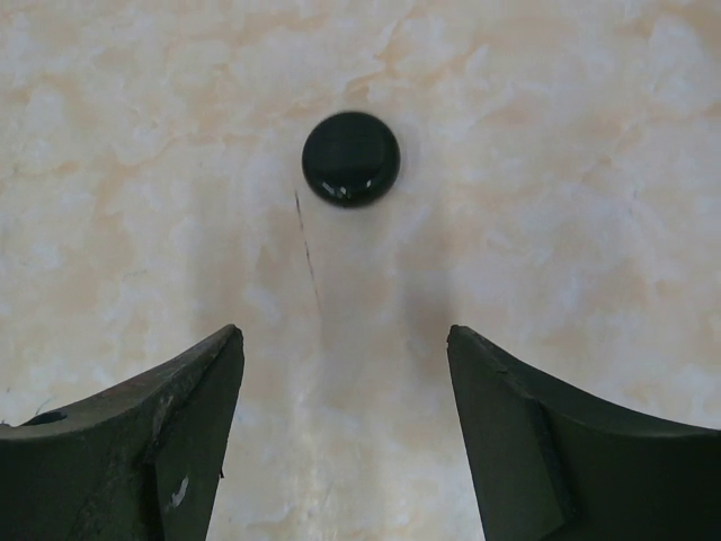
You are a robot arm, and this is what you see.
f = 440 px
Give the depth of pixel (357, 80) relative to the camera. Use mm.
238 millimeters
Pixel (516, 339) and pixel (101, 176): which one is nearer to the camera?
pixel (516, 339)
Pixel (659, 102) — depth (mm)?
220 millimeters
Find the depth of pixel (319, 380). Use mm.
219 millimeters
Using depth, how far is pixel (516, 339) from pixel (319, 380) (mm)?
98 millimeters
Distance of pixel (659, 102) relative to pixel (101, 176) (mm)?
299 millimeters
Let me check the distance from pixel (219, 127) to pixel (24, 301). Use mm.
144 millimeters
